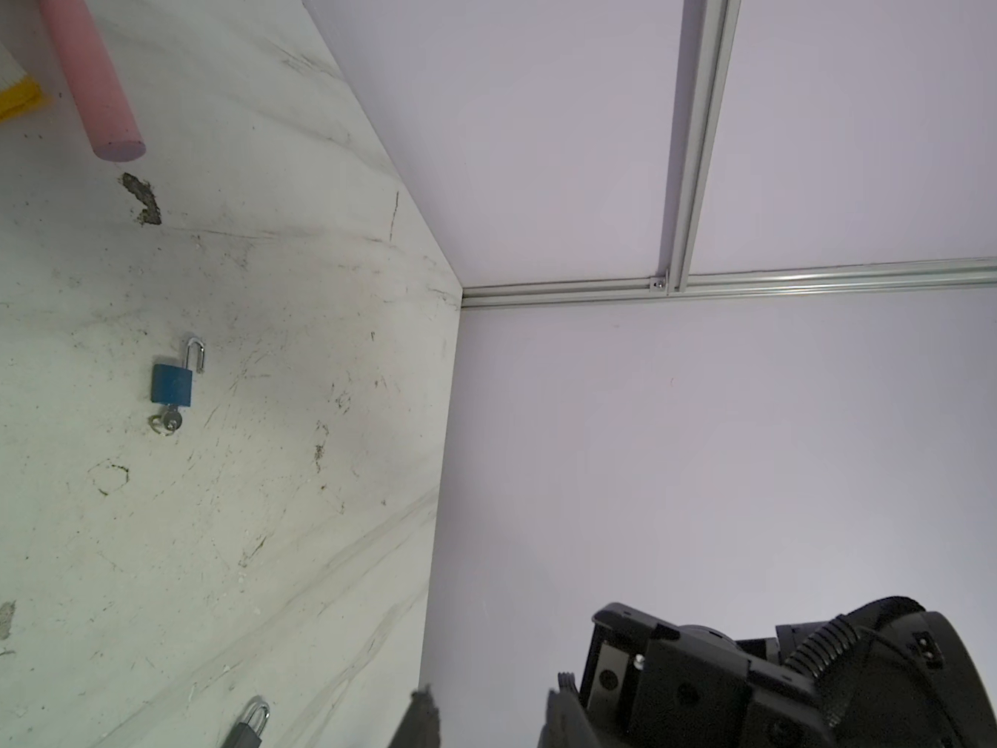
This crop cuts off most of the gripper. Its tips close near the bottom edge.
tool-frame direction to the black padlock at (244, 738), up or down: Down.
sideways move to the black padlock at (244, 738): Left: 209 millimetres.
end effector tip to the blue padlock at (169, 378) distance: 345 millimetres.
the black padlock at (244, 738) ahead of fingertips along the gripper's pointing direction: 207 millimetres.
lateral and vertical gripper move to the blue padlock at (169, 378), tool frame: Left: 221 millimetres, then down: 31 millimetres.
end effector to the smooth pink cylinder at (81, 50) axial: 266 millimetres.
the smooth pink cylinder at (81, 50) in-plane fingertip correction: Left: 220 millimetres, then up: 141 millimetres.
